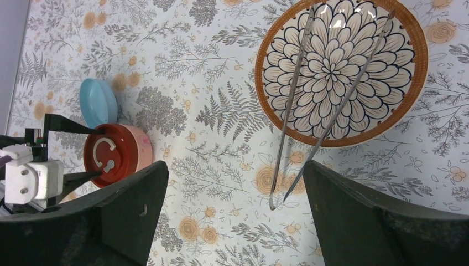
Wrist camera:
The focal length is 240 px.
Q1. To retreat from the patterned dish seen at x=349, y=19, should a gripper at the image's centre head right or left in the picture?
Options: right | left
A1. left

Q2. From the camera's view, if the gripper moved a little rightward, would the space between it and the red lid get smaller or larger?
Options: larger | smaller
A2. larger

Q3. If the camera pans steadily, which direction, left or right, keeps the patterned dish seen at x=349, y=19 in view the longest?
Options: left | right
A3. right

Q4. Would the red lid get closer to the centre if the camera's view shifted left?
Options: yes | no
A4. yes

